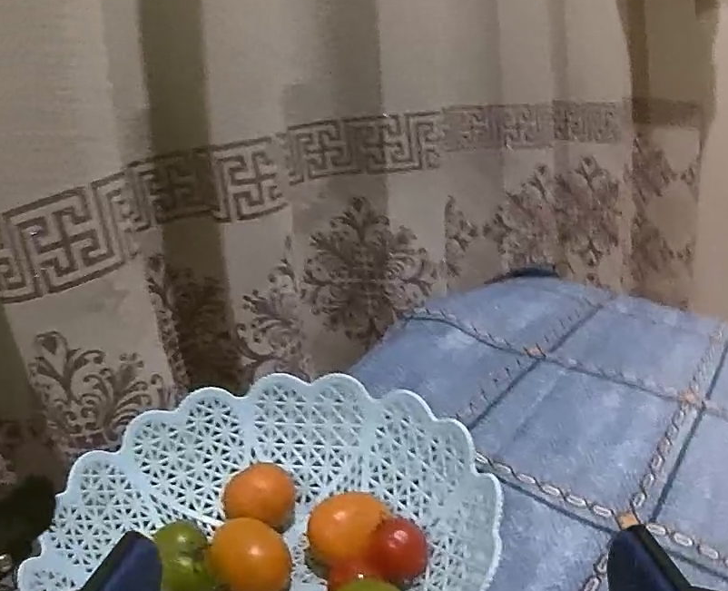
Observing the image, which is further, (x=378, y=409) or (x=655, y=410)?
(x=655, y=410)

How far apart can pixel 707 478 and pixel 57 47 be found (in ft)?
1.374

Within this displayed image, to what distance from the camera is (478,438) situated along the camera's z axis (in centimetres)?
32.9

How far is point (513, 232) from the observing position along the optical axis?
2.080 feet

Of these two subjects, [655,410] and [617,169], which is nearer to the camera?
[655,410]

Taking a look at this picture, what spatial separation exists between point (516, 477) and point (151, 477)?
0.207m

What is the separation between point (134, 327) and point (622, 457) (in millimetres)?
291

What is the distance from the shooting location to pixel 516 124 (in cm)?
59.3

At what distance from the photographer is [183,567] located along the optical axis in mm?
215

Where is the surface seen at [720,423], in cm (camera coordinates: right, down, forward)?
(23.3, 7.6, 30.5)

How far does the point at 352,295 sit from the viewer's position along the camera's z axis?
514 millimetres

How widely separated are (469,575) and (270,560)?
0.297 feet

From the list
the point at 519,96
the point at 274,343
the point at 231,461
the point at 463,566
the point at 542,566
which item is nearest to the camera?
the point at 463,566

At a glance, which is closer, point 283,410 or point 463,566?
point 463,566

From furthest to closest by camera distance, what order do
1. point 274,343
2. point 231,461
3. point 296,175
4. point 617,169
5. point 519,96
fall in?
point 617,169 → point 519,96 → point 296,175 → point 274,343 → point 231,461

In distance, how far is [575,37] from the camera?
0.604 m

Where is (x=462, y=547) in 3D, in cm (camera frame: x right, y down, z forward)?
(4.2, 10.7, 21.9)

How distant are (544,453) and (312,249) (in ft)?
0.896

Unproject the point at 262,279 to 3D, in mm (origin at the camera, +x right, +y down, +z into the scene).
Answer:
(-66, -11, 362)

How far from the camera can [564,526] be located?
257 mm

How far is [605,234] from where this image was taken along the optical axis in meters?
0.695

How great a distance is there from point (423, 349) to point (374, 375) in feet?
0.161

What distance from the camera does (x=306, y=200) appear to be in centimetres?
47.5
